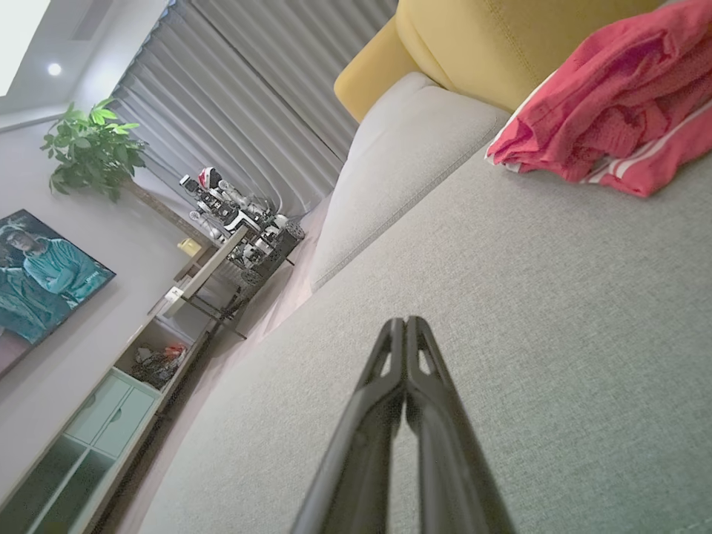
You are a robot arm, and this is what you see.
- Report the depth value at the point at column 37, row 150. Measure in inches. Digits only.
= 133.9
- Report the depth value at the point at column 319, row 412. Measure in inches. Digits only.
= 12.9
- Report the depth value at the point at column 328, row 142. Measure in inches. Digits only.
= 158.8
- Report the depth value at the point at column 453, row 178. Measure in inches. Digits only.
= 18.8
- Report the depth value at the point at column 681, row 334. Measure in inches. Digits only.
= 6.0
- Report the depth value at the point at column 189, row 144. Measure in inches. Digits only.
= 165.2
